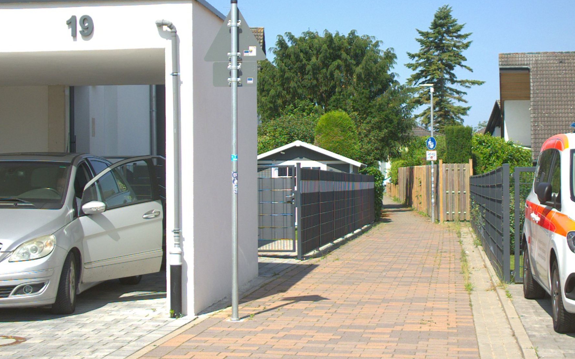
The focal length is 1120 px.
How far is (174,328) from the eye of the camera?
997 centimetres

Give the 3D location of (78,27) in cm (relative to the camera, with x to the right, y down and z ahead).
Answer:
(-201, -145, 1079)

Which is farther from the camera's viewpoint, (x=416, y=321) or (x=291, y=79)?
(x=291, y=79)

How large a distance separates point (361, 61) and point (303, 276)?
31380 millimetres

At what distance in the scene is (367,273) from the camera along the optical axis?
16.0 metres

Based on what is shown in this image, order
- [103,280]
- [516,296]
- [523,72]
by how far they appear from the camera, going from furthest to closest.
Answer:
[523,72], [516,296], [103,280]

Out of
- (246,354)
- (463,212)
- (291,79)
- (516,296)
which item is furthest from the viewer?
(291,79)

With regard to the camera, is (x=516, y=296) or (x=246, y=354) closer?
(x=246, y=354)

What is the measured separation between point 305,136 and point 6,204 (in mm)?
27779

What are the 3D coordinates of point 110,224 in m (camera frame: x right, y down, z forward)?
(-1.79, 0.45, 11.35)

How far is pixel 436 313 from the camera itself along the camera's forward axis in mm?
11382

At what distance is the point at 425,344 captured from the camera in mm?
9173

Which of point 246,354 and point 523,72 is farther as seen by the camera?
point 523,72

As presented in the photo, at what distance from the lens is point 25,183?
12894 millimetres

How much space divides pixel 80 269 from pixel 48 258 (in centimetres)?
55

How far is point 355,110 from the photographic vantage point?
4195 cm

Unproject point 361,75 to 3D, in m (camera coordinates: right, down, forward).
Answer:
(3.06, -4.27, 46.28)

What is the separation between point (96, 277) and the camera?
11.3m

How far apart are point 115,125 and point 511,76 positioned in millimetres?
47413

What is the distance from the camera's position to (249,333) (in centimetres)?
969

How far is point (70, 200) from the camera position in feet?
36.9

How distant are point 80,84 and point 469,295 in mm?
5735

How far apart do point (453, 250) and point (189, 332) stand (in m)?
13.0
